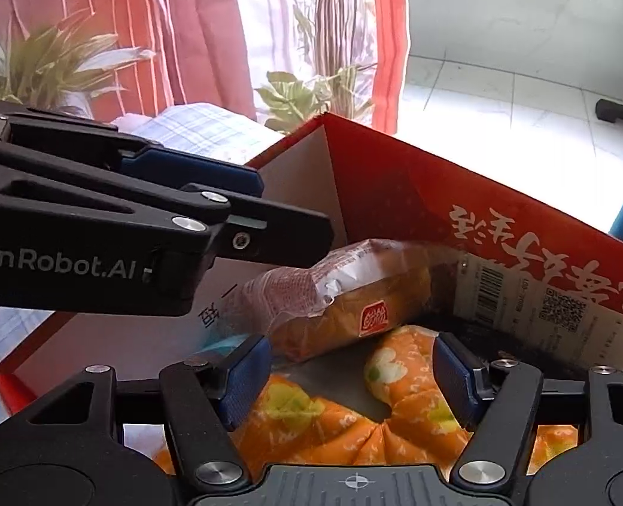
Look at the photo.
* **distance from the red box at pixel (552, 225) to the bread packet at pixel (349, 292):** 102 mm
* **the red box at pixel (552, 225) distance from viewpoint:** 191 mm
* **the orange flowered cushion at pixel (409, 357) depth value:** 191 mm
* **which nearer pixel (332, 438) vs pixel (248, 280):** Pixel (332, 438)
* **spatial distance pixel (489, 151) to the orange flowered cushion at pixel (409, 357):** 1254 mm
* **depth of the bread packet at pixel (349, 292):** 191 mm
